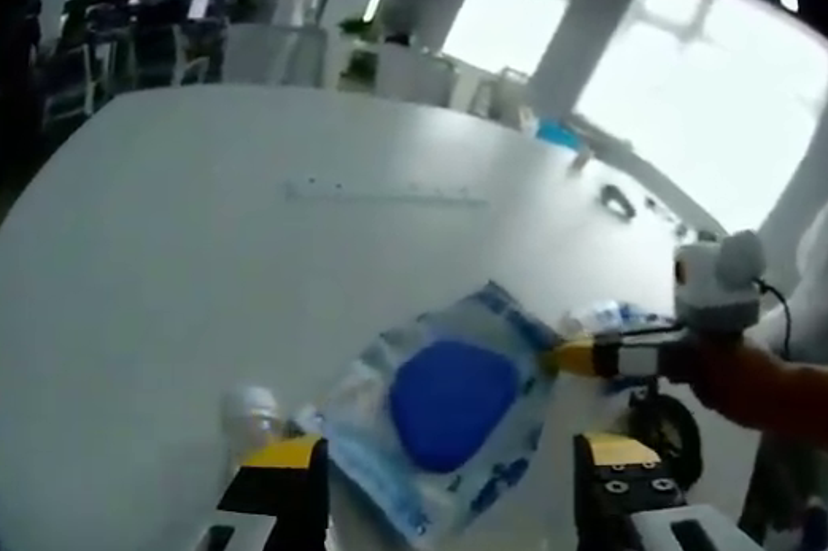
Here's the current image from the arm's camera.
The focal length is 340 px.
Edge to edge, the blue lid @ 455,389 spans 7.6 cm.
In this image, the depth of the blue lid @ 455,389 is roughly 22.8 cm.
